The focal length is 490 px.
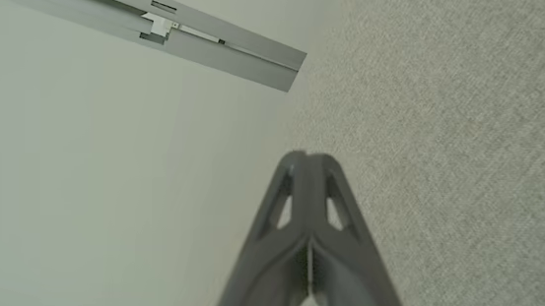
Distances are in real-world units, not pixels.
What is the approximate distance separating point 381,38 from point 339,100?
0.057 meters

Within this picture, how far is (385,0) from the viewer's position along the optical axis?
307 millimetres

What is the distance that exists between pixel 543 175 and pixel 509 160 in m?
0.016

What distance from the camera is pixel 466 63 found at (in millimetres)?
208

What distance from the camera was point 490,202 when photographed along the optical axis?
179mm

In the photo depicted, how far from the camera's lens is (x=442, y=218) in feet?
0.658

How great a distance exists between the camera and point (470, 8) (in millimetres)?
214

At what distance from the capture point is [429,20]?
24.6cm

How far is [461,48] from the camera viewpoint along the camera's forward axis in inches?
8.44

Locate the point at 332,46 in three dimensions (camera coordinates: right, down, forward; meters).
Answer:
(0.048, -0.086, 0.386)

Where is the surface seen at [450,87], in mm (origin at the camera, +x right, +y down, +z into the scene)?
(80, -30, 215)

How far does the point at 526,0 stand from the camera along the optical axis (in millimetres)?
184

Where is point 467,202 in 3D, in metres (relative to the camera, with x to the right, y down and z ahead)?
(0.077, 0.019, 0.190)

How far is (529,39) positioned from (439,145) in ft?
0.191

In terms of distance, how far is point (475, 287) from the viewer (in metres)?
0.177
